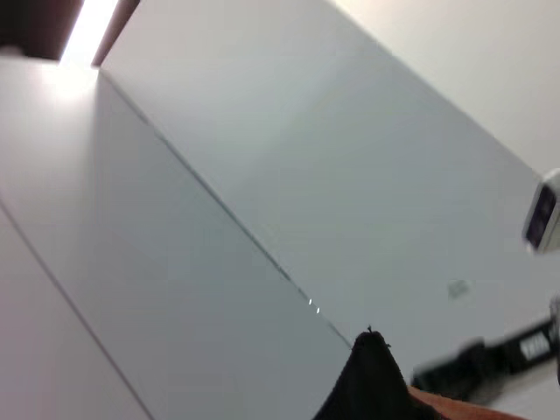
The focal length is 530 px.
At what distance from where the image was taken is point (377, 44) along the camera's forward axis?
2.809ft

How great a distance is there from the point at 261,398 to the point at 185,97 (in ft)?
1.922

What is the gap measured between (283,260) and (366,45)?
0.384 meters

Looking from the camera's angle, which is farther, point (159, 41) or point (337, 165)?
point (159, 41)

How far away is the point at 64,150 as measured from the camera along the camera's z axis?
867 millimetres

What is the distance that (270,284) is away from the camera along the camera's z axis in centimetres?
88.4

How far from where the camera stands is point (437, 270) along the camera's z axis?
83.1 cm

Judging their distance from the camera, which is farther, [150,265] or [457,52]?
[457,52]

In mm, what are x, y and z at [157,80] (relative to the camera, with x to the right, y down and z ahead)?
(-229, -261, 1054)

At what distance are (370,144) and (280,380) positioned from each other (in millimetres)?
394

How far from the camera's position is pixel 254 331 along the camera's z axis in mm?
789

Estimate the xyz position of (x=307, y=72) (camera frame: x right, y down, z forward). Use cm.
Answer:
(5.7, -23.9, 91.1)

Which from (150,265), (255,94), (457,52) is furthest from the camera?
(457,52)

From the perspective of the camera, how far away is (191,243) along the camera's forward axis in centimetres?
85.9

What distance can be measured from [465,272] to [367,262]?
0.149 meters

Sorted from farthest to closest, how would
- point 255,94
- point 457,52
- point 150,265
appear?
1. point 457,52
2. point 255,94
3. point 150,265

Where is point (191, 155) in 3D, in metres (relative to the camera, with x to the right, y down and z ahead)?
(-0.159, -0.110, 1.022)

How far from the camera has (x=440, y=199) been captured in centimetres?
82.5

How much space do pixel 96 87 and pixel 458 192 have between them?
72.0 centimetres

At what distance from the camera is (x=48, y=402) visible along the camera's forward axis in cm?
55.5

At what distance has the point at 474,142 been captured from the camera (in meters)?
0.800

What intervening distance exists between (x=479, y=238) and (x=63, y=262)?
591mm
